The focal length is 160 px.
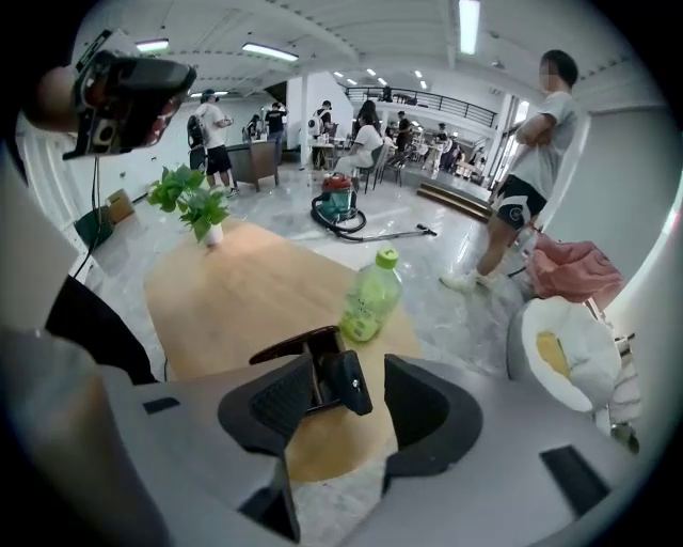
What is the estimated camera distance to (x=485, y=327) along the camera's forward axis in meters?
0.87

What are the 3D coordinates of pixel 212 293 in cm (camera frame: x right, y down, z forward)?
(-36.1, 5.1, 37.0)

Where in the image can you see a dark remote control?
(345,381)

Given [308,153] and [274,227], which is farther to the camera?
[308,153]

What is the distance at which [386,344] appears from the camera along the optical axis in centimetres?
32.3

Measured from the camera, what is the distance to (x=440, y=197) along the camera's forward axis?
267.5 centimetres

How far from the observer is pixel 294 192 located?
2254 millimetres

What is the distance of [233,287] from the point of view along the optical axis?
392 mm

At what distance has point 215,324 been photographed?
31.3 centimetres

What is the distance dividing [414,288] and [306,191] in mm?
2165

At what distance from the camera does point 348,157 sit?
207.0cm

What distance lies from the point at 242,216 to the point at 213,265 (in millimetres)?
1597

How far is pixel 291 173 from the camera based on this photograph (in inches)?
125.74

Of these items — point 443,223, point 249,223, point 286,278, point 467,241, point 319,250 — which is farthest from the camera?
point 443,223

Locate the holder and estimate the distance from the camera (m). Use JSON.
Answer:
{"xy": [285, 349], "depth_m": 0.207}

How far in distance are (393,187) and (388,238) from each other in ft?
6.92

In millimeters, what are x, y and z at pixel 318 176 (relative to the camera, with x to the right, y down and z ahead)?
(-528, -2048, 3027)

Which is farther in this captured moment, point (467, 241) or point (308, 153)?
point (308, 153)

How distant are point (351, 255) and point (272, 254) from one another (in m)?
0.83
